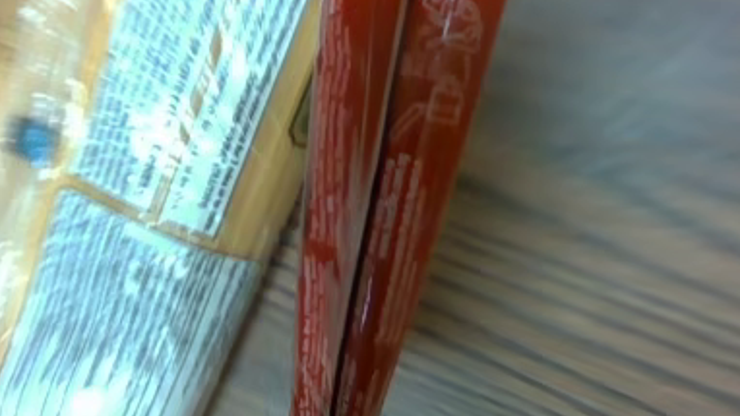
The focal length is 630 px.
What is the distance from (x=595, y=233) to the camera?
0.139 metres

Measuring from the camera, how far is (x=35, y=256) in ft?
0.417

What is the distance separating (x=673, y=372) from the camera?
0.139 metres

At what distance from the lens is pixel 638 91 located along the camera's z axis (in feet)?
0.442

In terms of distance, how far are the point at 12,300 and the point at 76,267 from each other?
18 millimetres

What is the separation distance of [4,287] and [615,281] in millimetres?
131

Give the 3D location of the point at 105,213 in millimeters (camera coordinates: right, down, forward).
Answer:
(-53, 1, 123)

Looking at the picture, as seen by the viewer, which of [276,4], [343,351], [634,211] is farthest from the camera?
[634,211]

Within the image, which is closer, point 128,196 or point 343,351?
point 343,351

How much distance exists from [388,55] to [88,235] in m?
0.082

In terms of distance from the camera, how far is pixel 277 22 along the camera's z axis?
0.383ft

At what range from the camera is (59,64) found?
12.1 cm

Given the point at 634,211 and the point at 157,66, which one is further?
the point at 634,211

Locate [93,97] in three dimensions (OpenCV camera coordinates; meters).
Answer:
(-0.053, -0.021, 0.120)

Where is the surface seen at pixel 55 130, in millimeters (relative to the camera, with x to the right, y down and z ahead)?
(-63, -15, 123)

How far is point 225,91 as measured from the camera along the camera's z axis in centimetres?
11.9

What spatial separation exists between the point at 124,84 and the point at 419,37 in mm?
70

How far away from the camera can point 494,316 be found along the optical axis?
5.69 inches

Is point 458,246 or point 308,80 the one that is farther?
point 458,246

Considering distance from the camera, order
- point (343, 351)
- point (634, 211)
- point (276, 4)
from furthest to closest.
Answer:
point (634, 211)
point (276, 4)
point (343, 351)

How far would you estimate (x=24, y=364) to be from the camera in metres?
0.131

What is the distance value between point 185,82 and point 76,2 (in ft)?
0.085
